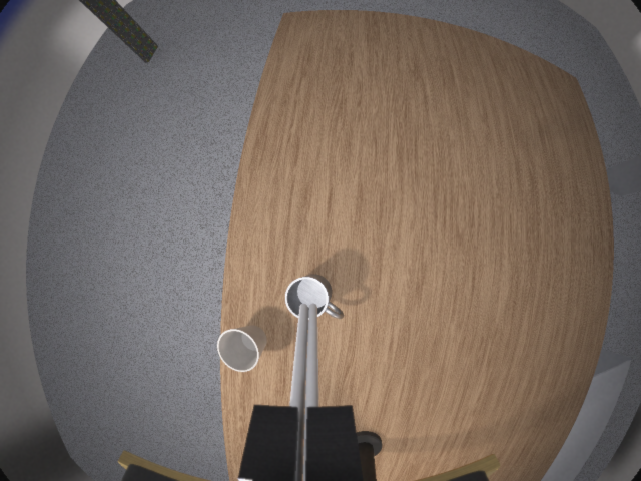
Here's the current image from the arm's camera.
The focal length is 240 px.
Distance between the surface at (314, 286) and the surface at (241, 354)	21.7 cm
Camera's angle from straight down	8 degrees
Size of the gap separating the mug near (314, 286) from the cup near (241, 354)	9.4 cm
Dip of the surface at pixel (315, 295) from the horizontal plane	0 degrees
